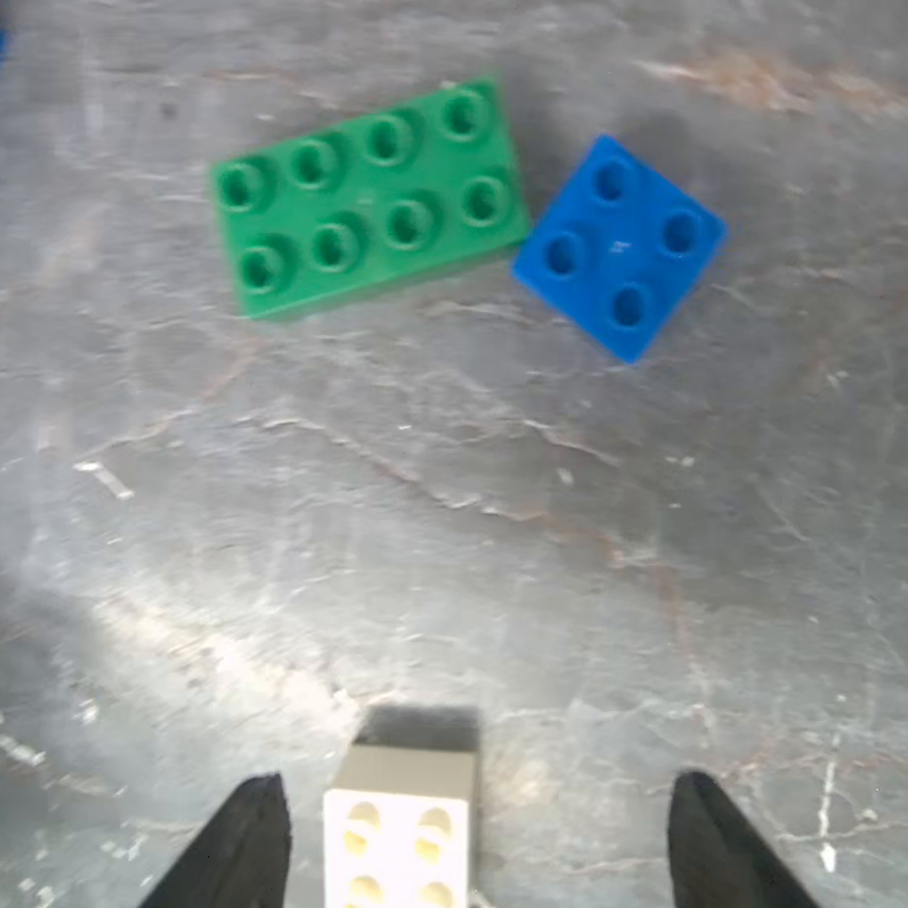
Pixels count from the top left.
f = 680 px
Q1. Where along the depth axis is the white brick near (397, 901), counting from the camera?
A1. 5.9 inches.

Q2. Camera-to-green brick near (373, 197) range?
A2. 5.6 inches.

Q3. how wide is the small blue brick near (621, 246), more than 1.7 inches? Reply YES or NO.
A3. NO.

